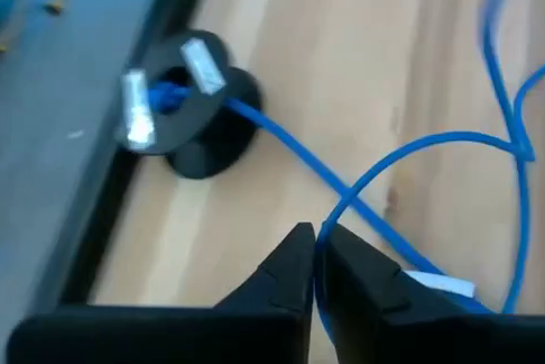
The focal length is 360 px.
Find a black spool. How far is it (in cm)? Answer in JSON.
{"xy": [203, 133], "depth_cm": 15.6}
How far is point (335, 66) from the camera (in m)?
0.174
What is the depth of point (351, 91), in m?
0.166
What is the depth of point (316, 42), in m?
0.184
